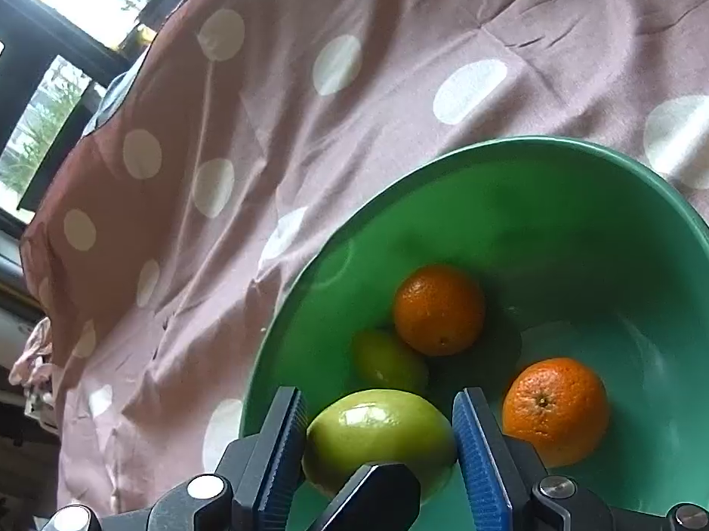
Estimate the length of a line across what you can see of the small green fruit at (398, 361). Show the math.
Physical size ~ 4.0 cm
Endpoints: (352, 353), (427, 366)
Apparent size = sqrt((427 - 352)**2 + (366 - 353)**2) = 76 px
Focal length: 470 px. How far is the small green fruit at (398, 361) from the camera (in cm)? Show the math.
Distance from the camera = focal length * physical size / apparent size = 470 * 4.0 / 76 = 24.7 cm
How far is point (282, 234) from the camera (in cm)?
41.5
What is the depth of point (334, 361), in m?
0.245
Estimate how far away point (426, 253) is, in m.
0.241
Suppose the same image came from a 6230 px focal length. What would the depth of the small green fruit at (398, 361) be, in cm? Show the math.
Distance from the camera = focal length * physical size / apparent size = 6230 * 4.0 / 76 = 327.9 cm
